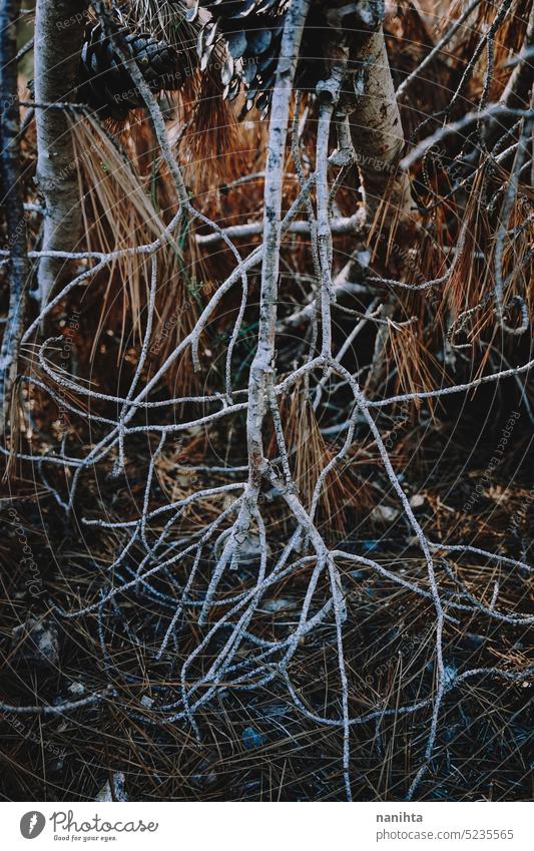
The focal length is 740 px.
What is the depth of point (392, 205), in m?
0.737
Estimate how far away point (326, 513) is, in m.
0.801
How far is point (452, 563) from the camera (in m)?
0.753
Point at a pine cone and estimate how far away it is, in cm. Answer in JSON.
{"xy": [114, 74], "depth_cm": 66.1}
